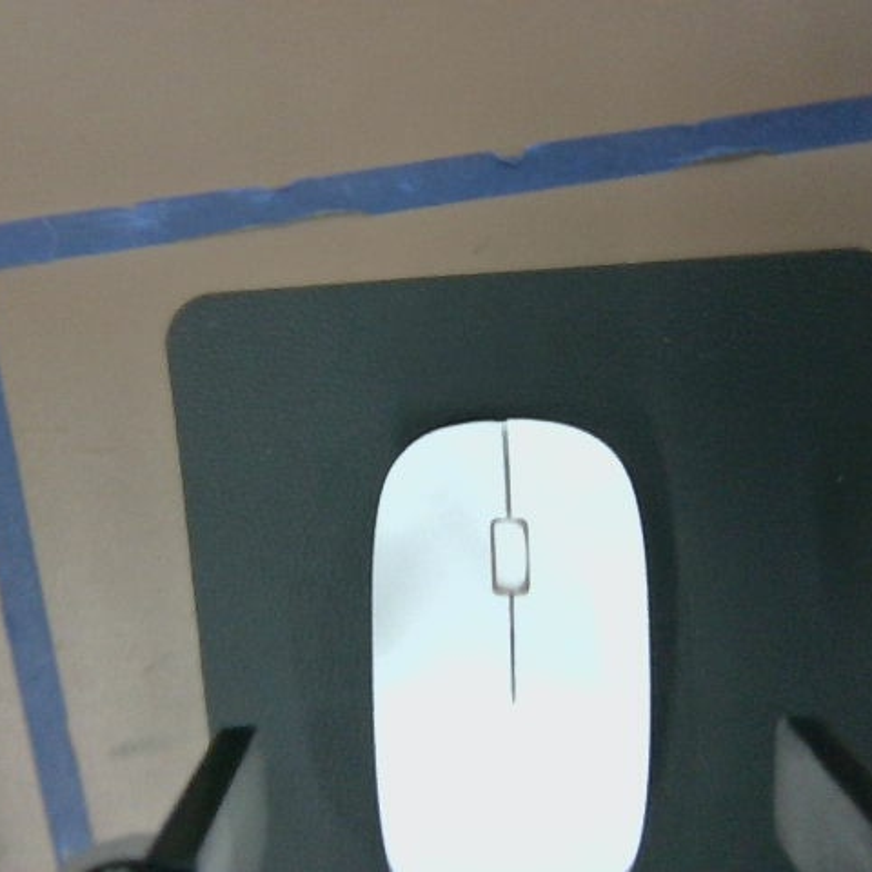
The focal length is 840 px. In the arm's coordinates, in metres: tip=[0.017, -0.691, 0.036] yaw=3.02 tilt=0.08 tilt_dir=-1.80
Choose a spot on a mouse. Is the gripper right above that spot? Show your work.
Mouse: at (511, 625)
Going straight down, the gripper lands at: (506, 701)
Offset right in the picture ≈ 0.001 m
Offset up in the picture ≈ 0.016 m
Picture right, in the arm's axes = (cos(yaw), sin(yaw)) = (cos(3.02), sin(3.02)) = (-0.993, 0.121)
Picture up, in the arm's axes = (-sin(yaw), cos(yaw)) = (-0.121, -0.993)
Move = offset right · picture right + offset up · picture up = 0.001 · (-0.993, 0.121) + 0.016 · (-0.121, -0.993) = (-0.003, -0.016) m
New position = tip + move = (0.017, -0.691) + (-0.003, -0.016) = (0.014, -0.707) m
Distance to move = √((-0.003)² + (-0.016)²) = 0.016 m
Lined up (within 0.02 m)? 0.016 < 0.02, so yes
